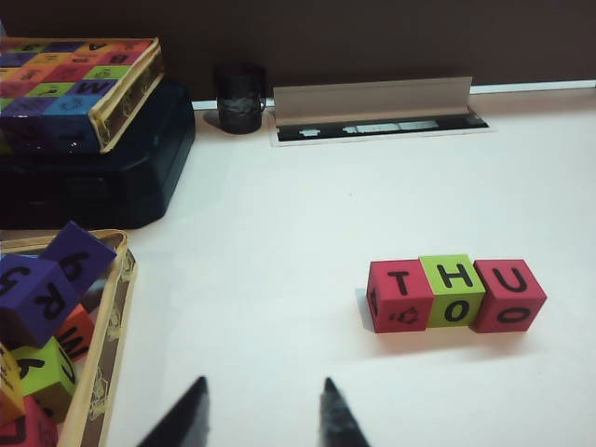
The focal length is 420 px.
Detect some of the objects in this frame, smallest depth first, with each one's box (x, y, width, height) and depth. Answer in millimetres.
1. open cardboard box: [2, 230, 135, 217]; 310 mm
2. green letter cube: [11, 337, 65, 87]; 328 mm
3. purple letter cube: [0, 254, 79, 93]; 333 mm
4. red letter cube: [55, 305, 39, 56]; 379 mm
5. red letter cube: [474, 260, 73, 72]; 386 mm
6. red letter cube: [367, 260, 66, 72]; 389 mm
7. green letter cube: [419, 254, 66, 73]; 394 mm
8. purple letter cube: [39, 222, 77, 73]; 396 mm
9. black plastic case: [0, 80, 196, 149]; 502 mm
10. colorful box lid: [0, 37, 163, 119]; 508 mm
11. black mug: [213, 61, 53, 73]; 694 mm

